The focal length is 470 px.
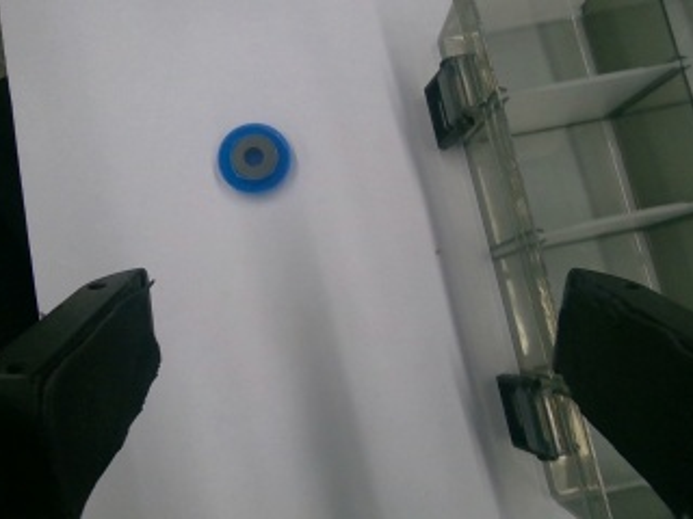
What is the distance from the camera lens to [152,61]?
0.193 m

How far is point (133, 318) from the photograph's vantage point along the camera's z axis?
0.081 meters

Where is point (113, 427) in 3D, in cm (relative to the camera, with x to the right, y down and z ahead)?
(-3.8, 2.8, 7.5)

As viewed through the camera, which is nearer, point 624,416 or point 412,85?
point 624,416

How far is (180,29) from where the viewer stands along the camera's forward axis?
0.196 meters

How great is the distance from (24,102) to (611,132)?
24.5cm

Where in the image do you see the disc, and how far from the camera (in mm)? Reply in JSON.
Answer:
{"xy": [254, 158], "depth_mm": 185}

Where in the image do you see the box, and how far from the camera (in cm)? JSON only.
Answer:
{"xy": [611, 163], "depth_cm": 20.3}

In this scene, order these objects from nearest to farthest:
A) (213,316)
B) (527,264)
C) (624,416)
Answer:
1. (624,416)
2. (527,264)
3. (213,316)

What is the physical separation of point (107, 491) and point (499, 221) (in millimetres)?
180

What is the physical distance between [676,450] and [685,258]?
0.137 metres

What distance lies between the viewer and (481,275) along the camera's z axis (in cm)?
19.4

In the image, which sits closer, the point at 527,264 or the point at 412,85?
the point at 527,264

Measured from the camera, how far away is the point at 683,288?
18.5 centimetres

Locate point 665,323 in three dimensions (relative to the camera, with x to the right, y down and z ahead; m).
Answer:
(0.047, 0.009, 0.072)

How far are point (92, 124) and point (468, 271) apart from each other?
16.6cm

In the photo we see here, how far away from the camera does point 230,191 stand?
18.9 centimetres

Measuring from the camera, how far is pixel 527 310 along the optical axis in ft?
0.557

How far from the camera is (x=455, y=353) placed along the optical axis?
189mm
